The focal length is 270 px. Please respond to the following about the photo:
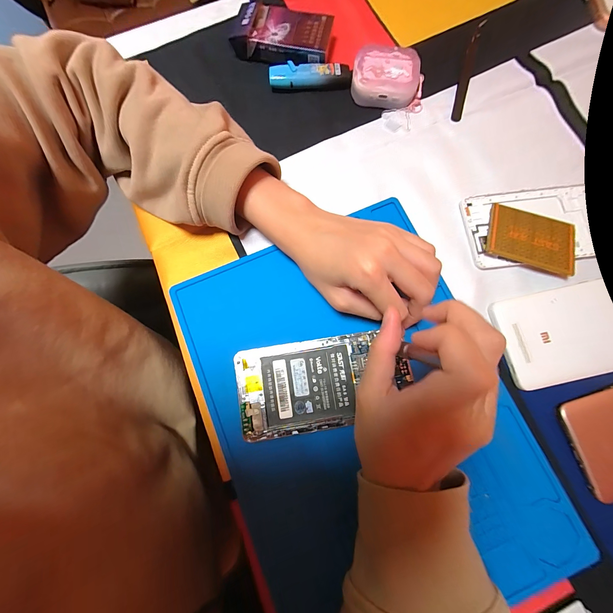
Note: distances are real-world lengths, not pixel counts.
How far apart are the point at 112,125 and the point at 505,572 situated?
457mm

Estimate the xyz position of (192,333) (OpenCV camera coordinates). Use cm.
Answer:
(-10.1, 2.4, 24.3)

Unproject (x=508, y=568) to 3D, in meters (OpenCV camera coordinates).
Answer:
(0.146, 0.190, 0.198)

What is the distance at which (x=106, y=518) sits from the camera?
22.5 centimetres

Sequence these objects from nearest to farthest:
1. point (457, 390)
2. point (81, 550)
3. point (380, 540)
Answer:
point (457, 390)
point (380, 540)
point (81, 550)

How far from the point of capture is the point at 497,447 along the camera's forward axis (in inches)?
8.44

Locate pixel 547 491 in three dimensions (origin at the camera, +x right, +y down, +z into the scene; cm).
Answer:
(18.3, 14.0, 20.8)

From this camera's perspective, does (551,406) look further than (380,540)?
Yes

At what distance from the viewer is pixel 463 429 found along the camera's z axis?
0.13 metres

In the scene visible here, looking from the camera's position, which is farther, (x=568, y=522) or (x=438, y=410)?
(x=568, y=522)

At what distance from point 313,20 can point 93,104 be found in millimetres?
236

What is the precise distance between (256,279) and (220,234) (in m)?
0.05

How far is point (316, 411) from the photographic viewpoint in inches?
8.60

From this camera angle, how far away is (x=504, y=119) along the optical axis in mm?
282

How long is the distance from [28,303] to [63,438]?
106mm

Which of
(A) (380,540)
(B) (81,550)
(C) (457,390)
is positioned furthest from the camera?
(B) (81,550)

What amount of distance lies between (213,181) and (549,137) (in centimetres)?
33.5

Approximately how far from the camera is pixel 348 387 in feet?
0.73

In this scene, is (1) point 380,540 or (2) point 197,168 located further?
(2) point 197,168

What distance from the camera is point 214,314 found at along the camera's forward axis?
0.25m

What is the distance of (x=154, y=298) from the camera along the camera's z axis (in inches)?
18.59

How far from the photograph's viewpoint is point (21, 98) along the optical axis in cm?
19.5

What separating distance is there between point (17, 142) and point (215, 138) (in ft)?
0.46
